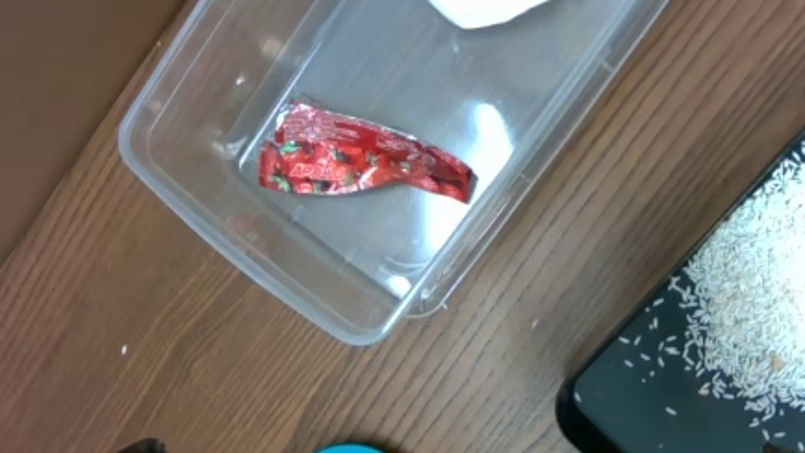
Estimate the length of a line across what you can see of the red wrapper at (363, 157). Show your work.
Physical size ≈ 13.3 cm
Endpoints: (267, 142), (474, 176)
Apparent size = sqrt((474 - 267)^2 + (176 - 142)^2) = 210 px
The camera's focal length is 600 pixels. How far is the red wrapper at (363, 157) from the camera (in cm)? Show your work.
Distance = focal length * physical size / apparent size = 600 * 13.3 / 210 = 38.0 cm
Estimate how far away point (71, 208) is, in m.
0.45
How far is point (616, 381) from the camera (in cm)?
36.8
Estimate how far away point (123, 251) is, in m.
0.44
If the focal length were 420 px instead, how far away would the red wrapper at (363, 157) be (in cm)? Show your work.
Distance = focal length * physical size / apparent size = 420 * 13.3 / 210 = 26.6 cm
